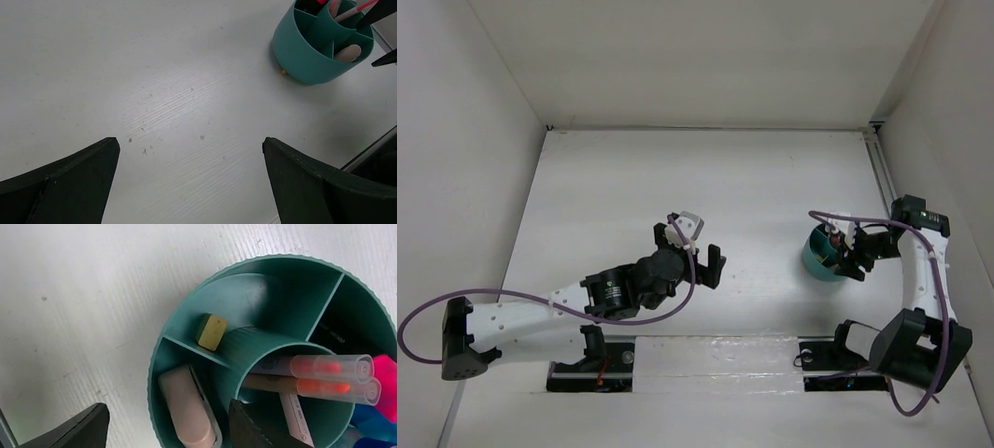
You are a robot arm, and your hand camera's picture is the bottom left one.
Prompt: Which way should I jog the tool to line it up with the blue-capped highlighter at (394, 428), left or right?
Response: It's right for the blue-capped highlighter at (394, 428).

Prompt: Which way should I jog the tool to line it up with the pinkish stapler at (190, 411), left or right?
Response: It's right for the pinkish stapler at (190, 411).

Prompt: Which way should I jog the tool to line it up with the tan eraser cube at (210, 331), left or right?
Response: It's right for the tan eraser cube at (210, 331).

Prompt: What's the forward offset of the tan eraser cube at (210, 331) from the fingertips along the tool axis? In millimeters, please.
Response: I'd say 66 mm.

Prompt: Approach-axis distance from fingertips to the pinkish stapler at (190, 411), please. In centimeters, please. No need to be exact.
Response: The pinkish stapler at (190, 411): 2 cm.

